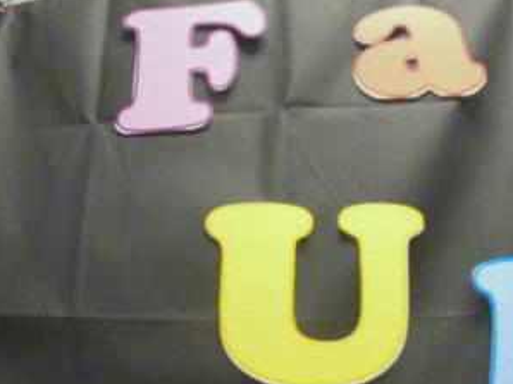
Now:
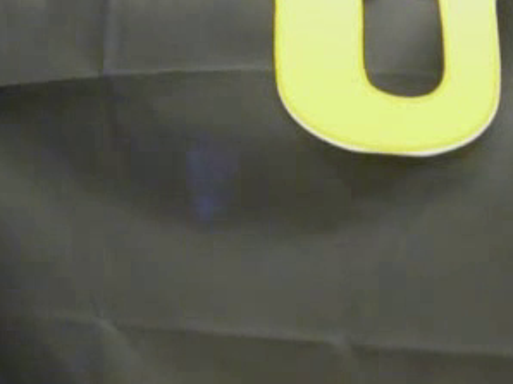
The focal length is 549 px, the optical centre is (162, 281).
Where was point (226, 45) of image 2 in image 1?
[178, 294]
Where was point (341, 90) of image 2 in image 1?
[274, 337]
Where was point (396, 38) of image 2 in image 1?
[322, 286]
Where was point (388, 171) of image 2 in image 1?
out of view
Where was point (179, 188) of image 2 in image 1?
out of view
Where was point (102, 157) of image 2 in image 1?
[69, 383]
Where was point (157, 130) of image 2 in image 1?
[118, 363]
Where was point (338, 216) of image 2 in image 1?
out of view
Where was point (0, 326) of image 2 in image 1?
out of view
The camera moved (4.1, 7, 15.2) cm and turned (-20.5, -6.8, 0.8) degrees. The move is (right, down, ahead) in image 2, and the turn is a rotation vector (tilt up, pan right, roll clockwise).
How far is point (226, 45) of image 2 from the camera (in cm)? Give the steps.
Same point in image 1: (178, 294)
Lens distortion: too large to triangulate
Depth: about 68.9 cm
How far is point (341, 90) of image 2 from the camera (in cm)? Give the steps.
Same point in image 1: (274, 337)
Lens distortion: too large to triangulate
Depth: about 63.3 cm
